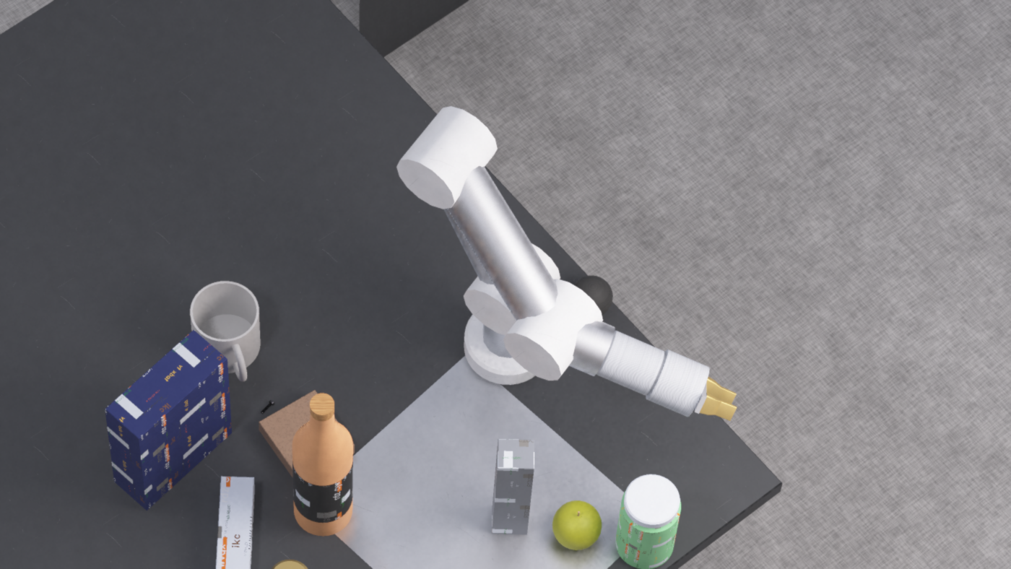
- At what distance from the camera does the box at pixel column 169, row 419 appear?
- 4.52 metres.
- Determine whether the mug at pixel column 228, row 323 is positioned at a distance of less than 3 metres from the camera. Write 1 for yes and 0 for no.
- 0
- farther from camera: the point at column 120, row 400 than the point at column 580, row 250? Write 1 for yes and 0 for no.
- 0
